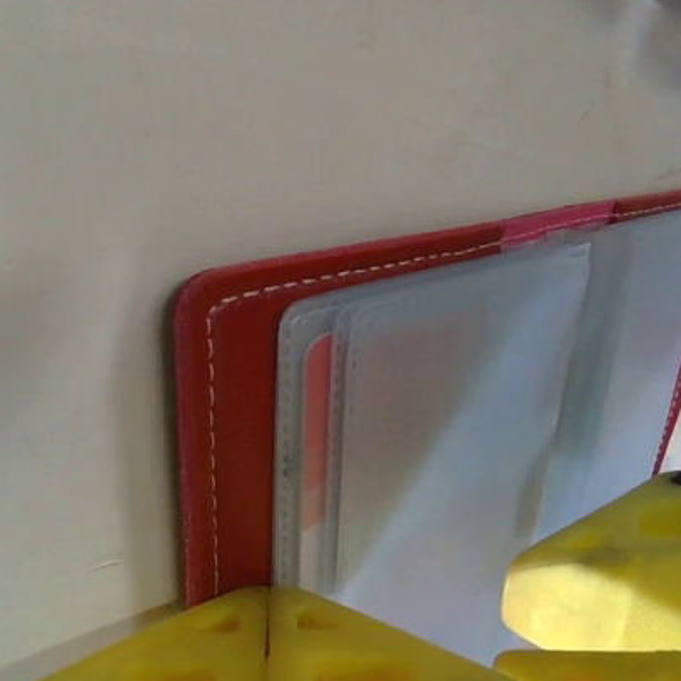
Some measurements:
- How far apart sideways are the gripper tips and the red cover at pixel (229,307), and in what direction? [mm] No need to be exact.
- Left: 5 mm.
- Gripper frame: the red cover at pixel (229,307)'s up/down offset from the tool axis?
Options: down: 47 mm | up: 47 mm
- up: 47 mm
